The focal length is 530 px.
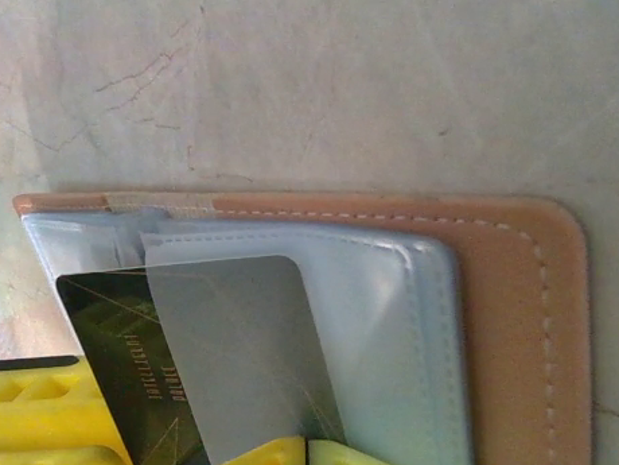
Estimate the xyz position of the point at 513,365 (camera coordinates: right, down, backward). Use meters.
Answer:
(0.024, 0.016, -0.061)

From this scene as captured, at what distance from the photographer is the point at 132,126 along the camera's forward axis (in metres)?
0.11

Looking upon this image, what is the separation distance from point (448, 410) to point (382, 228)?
2.5cm

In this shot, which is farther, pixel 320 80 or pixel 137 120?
pixel 137 120

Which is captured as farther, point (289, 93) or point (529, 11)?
point (289, 93)

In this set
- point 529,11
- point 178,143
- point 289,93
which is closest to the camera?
point 529,11

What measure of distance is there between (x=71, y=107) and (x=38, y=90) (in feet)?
0.06

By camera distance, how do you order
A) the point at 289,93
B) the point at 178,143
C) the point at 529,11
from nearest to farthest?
the point at 529,11
the point at 289,93
the point at 178,143

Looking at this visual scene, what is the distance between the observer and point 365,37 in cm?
6.2

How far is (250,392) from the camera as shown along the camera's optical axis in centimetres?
9.0

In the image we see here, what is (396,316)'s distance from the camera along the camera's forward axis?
6.6cm

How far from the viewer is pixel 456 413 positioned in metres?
0.07

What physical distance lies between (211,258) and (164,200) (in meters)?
0.03

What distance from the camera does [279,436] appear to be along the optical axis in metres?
0.09

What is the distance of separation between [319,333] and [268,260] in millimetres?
13

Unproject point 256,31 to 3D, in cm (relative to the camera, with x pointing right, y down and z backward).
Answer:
(-0.7, -2.7, -7.4)

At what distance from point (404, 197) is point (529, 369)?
0.03 meters

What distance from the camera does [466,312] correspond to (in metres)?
0.06

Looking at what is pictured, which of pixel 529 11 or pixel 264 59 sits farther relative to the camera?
pixel 264 59

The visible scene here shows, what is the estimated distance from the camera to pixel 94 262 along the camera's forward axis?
0.383ft

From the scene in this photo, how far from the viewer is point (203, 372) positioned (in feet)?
0.31

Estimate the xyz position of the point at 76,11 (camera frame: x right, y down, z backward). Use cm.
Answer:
(-4.6, -4.3, -10.6)

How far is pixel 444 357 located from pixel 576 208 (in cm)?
2.3
